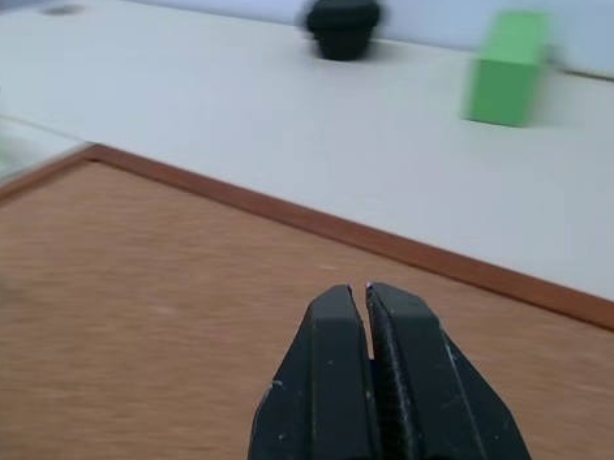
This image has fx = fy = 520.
Q: please estimate depth for the point at (65,394)
In millimetres, please. A rough figure will do. Tell me briefly.
A: Around 174 mm.
Q: Would you say the point at (162,353) lies more than 80 mm from where the camera is? Yes or no?
A: yes
Q: Where along the depth axis is the point at (305,345), counting from the camera in millimetres? A rough figure will do. Answer in a sentence.
A: I'd estimate 76 mm.
Q: depth from camera for the point at (16,435)
In millimetres, please. A rough figure will do. Tell me briefly.
A: Somewhere near 160 mm.
